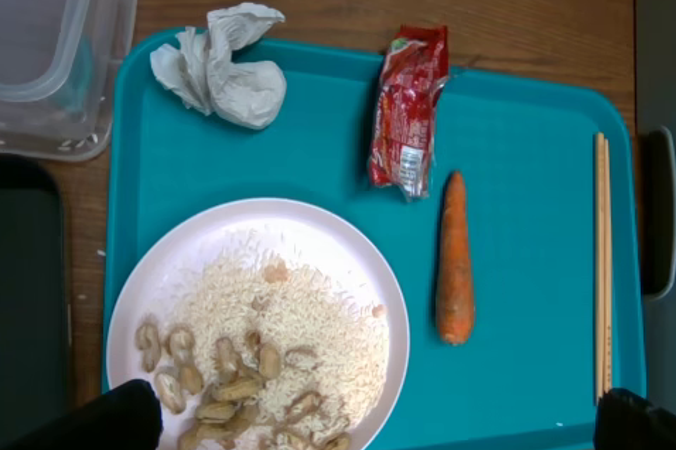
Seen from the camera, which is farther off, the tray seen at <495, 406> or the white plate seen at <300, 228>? I'd go with the tray.
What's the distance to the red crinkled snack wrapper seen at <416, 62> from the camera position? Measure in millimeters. About 336 mm.
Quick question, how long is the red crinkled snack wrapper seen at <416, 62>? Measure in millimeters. I make the red crinkled snack wrapper seen at <416, 62> about 116 mm.
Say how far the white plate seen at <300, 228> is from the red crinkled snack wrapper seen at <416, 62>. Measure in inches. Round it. About 6 in, straight-line.
